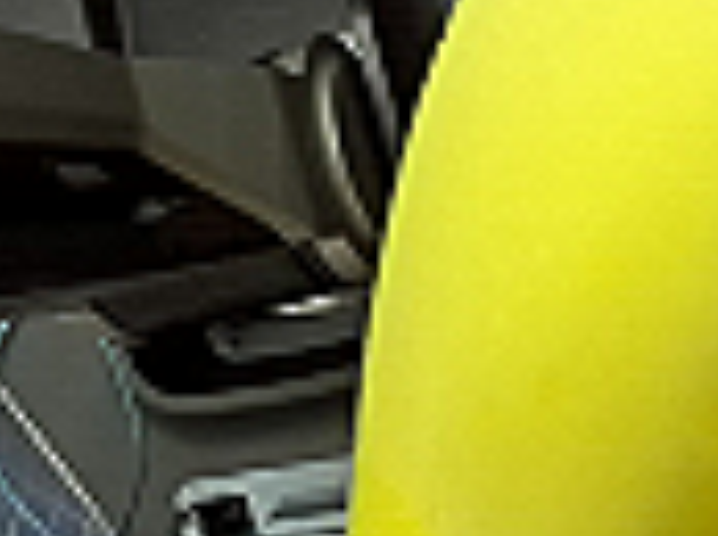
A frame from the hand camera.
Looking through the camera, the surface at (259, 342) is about 47.8 centimetres away.
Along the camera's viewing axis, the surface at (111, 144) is 23.9 centimetres out.
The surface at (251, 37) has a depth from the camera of 46.6 centimetres.
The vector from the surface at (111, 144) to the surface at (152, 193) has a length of 3.3 centimetres.
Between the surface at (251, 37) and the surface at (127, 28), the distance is 9.3 centimetres.
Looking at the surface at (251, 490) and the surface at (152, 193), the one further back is the surface at (251, 490).
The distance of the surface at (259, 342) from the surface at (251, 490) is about 9.4 centimetres.
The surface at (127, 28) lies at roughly 50.1 centimetres from the camera.
